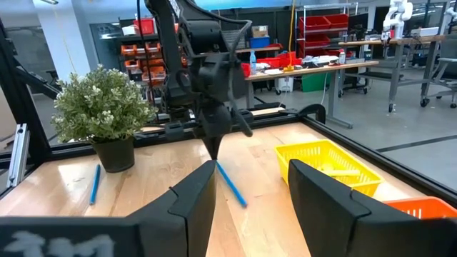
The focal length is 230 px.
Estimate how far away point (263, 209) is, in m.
0.360
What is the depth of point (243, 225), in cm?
33.1
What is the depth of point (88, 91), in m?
0.443
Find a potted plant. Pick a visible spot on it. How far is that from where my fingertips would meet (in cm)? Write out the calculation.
Where the fingertips would meet: pixel (252, 168), depth ≈ 10.9 cm
Potted plant: pixel (105, 111), depth ≈ 43.2 cm
Ahead = object depth - fingertip depth = 43.2 - 10.9 = 32.3 cm
Right of the fingertips ≈ -24.6 cm
Down from the fingertips ≈ -5.1 cm
Total distance = √(ahead² + right² + down²) = √(32.3² + (-24.6)² + (-5.1)²) = 40.9 cm
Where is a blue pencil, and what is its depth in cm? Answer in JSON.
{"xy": [230, 184], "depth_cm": 42.6}
